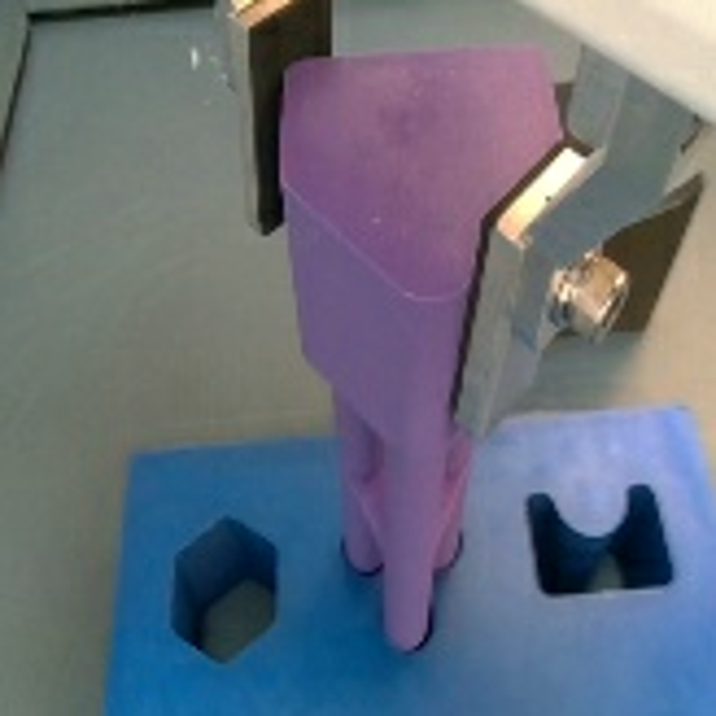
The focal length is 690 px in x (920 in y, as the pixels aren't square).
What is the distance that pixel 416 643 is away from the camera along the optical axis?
0.775 ft

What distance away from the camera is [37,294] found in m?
0.378

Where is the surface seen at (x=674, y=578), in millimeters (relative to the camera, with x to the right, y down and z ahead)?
(115, 60, 247)

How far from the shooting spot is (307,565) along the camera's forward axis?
252 millimetres

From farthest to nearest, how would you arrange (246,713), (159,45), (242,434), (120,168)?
1. (159,45)
2. (120,168)
3. (242,434)
4. (246,713)

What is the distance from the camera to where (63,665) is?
28.6 cm

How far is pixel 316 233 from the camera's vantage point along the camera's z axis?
0.149m

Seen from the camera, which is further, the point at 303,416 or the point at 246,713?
the point at 303,416

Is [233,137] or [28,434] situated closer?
[28,434]

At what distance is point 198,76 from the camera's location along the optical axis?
1.495 ft

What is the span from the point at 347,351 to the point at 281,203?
3.1cm

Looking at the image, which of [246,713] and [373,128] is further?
[246,713]

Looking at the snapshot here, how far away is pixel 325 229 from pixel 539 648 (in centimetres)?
15.0

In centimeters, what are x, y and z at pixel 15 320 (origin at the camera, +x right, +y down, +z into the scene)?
(-18.8, -1.5, 37.0)

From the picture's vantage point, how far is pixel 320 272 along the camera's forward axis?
0.519 ft

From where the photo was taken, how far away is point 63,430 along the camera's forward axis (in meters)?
0.338

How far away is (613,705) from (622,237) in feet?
0.512

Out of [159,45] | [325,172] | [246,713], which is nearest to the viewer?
[325,172]

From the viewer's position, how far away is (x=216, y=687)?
0.232m

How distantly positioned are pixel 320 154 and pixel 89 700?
22.2 centimetres

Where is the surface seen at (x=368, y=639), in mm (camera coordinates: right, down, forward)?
(4, 75, 239)

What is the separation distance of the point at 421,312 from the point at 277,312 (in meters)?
0.232

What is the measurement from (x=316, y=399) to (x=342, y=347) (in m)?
0.174
